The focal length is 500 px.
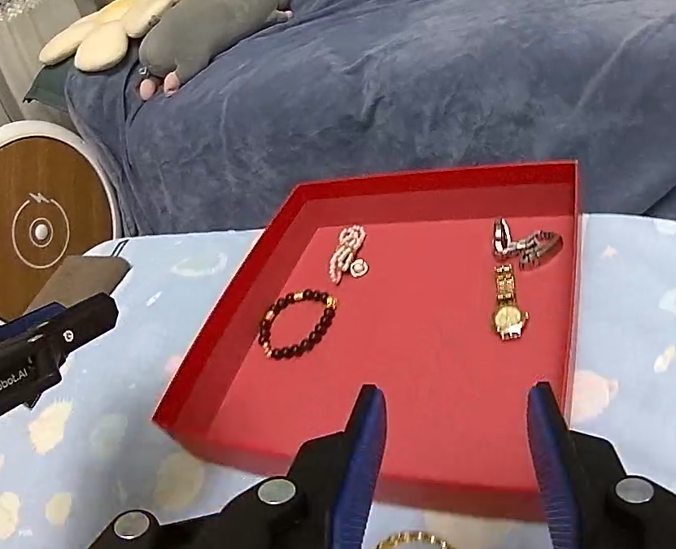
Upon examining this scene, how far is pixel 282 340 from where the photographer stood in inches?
14.71

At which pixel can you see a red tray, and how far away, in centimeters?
(211, 344), 34.5 centimeters

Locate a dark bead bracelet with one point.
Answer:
[298,321]

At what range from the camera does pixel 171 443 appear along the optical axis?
0.343 meters

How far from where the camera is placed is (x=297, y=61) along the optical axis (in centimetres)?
90.1

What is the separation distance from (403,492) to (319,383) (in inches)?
4.73

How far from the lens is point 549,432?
0.090 meters

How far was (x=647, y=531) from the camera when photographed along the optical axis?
5.7 centimetres

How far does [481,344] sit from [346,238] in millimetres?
156

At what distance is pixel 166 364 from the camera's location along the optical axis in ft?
1.341

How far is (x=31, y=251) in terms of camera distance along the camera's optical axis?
1.030 meters

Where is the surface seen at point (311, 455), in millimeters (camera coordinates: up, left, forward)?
(-35, 6, 95)

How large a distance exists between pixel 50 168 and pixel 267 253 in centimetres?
96.3

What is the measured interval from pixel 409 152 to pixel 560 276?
21.99 inches

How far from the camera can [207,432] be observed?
0.334 m

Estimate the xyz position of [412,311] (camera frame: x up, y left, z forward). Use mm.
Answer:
(-25, -52, 345)

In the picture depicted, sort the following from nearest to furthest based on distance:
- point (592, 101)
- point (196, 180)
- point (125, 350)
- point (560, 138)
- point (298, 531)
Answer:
1. point (298, 531)
2. point (125, 350)
3. point (592, 101)
4. point (560, 138)
5. point (196, 180)

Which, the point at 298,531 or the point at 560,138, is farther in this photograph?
the point at 560,138

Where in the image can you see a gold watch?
(508, 301)

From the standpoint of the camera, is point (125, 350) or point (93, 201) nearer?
point (125, 350)
